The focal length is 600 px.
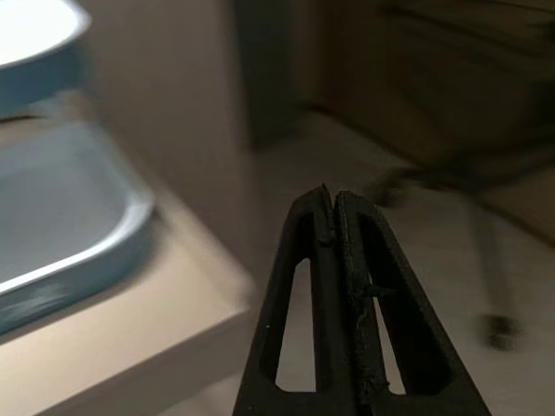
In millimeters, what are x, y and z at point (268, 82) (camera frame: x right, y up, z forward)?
(-38, 490, 2412)

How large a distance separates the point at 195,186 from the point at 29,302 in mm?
772

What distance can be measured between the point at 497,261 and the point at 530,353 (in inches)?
14.15

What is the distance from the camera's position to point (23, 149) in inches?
35.92

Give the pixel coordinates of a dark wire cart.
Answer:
(522, 55)

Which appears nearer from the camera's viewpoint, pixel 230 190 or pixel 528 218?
pixel 230 190

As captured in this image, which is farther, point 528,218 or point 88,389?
point 528,218

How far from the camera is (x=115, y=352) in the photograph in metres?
0.620

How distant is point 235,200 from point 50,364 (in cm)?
89.3

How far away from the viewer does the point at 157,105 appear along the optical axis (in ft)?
4.133

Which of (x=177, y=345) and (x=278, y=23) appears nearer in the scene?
(x=177, y=345)

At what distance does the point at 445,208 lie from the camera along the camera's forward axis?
2.154 m

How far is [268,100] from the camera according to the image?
2454 mm

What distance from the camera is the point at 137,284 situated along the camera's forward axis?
2.302 ft

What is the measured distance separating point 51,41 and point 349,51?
73.82 inches

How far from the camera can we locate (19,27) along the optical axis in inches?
27.33

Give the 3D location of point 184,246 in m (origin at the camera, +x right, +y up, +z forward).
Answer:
(-0.116, -0.048, 0.749)

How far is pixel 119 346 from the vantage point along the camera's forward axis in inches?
24.67
